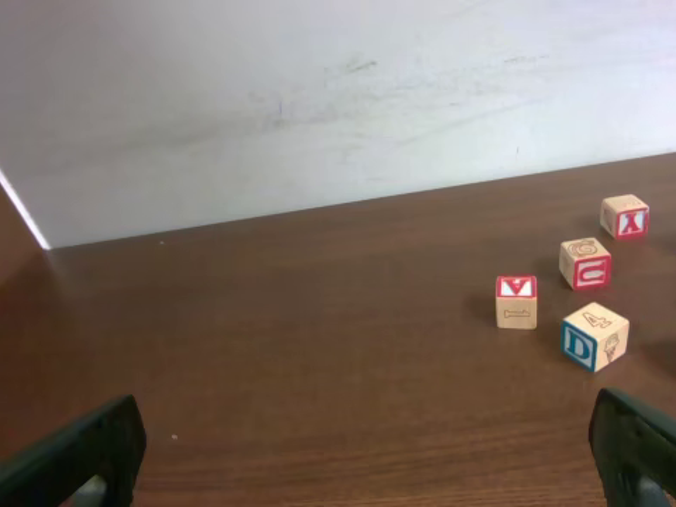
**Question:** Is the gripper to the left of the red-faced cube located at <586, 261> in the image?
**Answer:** yes

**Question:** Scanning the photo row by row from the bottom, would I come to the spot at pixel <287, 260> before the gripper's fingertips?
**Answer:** no

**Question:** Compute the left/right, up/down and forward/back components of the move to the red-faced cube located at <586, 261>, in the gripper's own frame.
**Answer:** right by 17.9 centimetres, then down by 9.8 centimetres, then forward by 26.3 centimetres

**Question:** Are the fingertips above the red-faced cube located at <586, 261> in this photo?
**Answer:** no

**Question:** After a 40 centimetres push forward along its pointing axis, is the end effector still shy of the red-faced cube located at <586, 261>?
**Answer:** no

